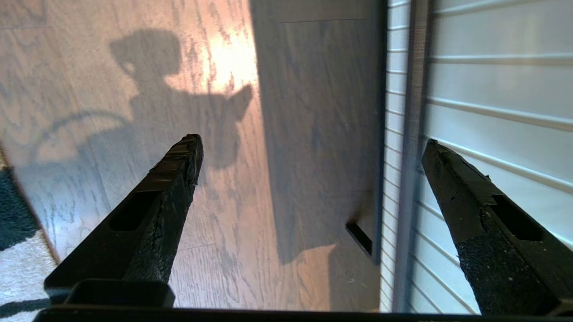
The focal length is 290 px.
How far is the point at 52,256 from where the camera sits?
1.283 feet

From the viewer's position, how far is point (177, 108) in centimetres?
37.7

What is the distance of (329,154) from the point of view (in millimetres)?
455

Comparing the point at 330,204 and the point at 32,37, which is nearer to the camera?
the point at 32,37

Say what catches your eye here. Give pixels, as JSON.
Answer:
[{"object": "thin dark handle bar", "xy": [414, 134]}]

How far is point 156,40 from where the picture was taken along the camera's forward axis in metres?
0.347

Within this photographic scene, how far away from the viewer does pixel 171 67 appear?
0.361 metres

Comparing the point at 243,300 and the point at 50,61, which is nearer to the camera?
the point at 50,61

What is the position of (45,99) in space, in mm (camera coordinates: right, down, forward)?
(-285, -73, 337)

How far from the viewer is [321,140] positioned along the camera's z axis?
1.455 ft

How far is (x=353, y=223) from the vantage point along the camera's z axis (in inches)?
20.14

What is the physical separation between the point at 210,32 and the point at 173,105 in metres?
0.104

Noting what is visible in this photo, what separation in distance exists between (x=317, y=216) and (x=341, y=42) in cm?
27.3

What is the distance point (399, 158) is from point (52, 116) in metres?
0.409

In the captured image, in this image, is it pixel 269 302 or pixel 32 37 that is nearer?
pixel 32 37

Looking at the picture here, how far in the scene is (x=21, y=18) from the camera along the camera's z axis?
0.310m

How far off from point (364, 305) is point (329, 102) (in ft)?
1.393

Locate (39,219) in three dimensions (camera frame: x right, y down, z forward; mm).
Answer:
(-324, 76, 373)
